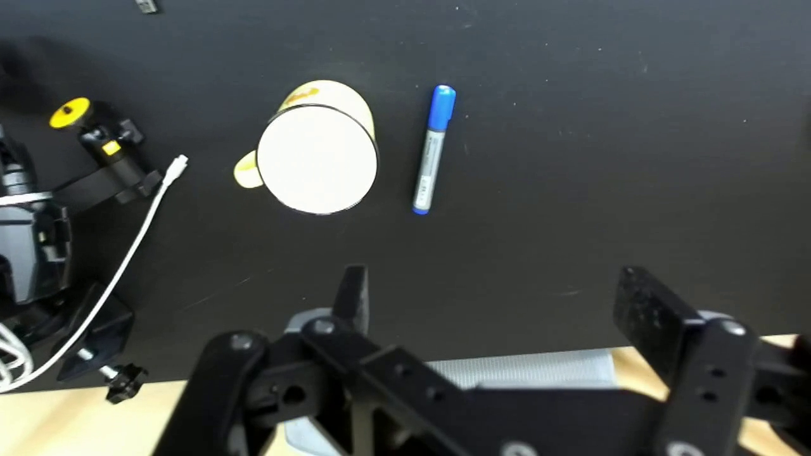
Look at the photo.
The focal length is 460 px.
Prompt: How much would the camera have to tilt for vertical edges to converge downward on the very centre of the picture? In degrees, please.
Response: 34

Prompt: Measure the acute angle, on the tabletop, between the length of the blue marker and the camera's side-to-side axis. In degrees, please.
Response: 80

